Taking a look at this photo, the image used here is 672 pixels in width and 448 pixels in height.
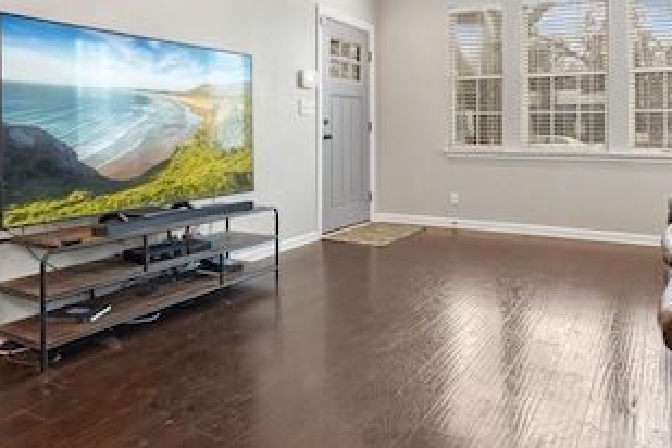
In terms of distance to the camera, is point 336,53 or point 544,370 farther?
point 336,53

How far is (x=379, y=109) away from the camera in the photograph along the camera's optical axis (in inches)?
240

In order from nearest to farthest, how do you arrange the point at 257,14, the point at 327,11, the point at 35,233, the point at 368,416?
the point at 368,416 → the point at 35,233 → the point at 257,14 → the point at 327,11

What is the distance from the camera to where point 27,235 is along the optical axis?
2.79 meters

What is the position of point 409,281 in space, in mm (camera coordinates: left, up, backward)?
(-521, -370, -3864)

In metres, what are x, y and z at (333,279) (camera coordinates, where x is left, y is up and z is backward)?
(0.01, -0.36, -3.92)

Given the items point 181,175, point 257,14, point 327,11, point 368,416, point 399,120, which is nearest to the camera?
point 368,416

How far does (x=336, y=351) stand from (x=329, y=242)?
2449mm

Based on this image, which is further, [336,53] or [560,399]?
[336,53]

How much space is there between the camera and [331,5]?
203 inches

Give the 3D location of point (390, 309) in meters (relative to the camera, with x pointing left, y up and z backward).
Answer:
(-0.33, -0.48, -3.29)

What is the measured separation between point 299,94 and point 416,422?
3.40 m

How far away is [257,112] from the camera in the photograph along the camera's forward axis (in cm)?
439

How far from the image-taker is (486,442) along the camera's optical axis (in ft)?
6.39

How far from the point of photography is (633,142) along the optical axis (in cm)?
494

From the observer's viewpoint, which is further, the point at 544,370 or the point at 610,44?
the point at 610,44

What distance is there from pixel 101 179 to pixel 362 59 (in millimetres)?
3599

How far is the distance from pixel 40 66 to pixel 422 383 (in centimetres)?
227

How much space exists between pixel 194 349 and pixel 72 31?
5.55ft

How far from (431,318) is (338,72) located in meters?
3.12

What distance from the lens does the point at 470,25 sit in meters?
5.51

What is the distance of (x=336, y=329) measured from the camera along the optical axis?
3.00m

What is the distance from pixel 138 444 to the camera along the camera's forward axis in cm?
199
